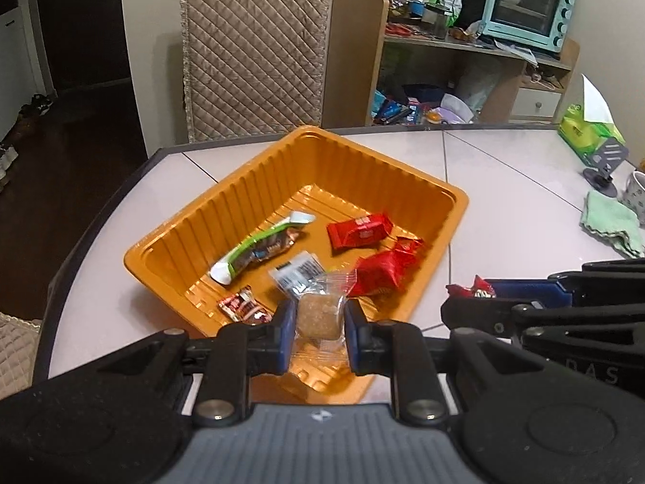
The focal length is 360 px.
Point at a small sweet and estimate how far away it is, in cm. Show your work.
Pixel: (368, 230)
Opposite edges: (330, 238), (393, 225)
Size in pixels = √((393 - 330)² + (238 - 225)²) = 64 px
Actual size ≈ 6.7 cm
Depth = focal length × actual size / size in pixels = 360 × 6.7 / 64 = 37.7 cm
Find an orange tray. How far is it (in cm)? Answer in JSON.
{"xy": [315, 171], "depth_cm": 44.2}
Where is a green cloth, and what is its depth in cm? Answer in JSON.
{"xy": [607, 219], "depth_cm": 43.2}
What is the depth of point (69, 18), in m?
1.897
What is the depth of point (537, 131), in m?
0.675
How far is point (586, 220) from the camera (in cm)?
43.9
